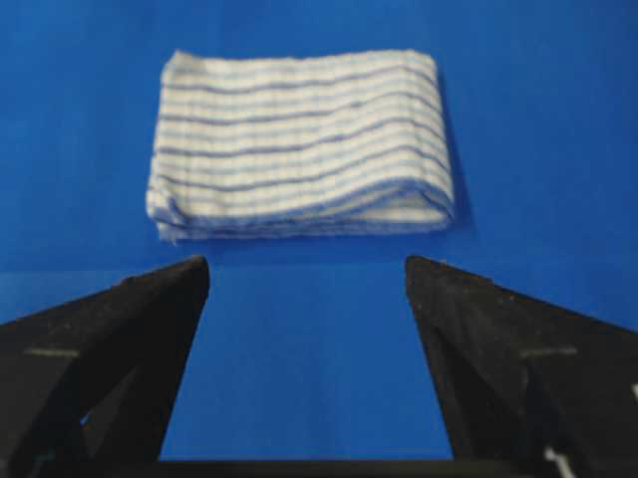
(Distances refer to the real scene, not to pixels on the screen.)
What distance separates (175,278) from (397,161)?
244 mm

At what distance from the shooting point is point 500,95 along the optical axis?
0.425 m

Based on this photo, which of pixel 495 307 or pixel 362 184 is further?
pixel 362 184

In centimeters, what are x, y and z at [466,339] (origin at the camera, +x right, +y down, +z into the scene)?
(2.6, 1.6, 11.1)

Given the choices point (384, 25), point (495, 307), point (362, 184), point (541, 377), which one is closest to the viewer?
point (541, 377)

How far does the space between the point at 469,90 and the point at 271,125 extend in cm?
13.5

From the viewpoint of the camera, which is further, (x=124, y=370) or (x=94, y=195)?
(x=94, y=195)

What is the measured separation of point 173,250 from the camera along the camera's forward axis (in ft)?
1.179

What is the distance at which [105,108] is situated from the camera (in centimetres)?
42.1

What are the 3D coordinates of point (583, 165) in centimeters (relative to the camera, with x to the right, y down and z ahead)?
(16.2, -5.0, 39.1)

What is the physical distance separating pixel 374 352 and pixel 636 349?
0.776 feet

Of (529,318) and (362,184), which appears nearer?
(529,318)

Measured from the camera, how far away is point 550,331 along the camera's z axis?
9.7 centimetres

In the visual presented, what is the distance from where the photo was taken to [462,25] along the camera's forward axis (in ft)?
1.518

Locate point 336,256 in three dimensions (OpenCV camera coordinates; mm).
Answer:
(12, 5, 357)

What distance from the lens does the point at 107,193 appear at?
382 mm

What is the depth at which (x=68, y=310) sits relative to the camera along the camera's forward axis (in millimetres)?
103

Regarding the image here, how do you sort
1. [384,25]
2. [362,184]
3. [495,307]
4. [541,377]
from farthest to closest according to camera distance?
1. [384,25]
2. [362,184]
3. [495,307]
4. [541,377]

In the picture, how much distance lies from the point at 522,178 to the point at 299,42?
0.183 meters

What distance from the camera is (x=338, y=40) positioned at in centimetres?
45.5

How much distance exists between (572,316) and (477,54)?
1.237 ft

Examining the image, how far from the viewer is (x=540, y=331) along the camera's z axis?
9.7 cm

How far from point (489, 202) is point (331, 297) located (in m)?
0.112
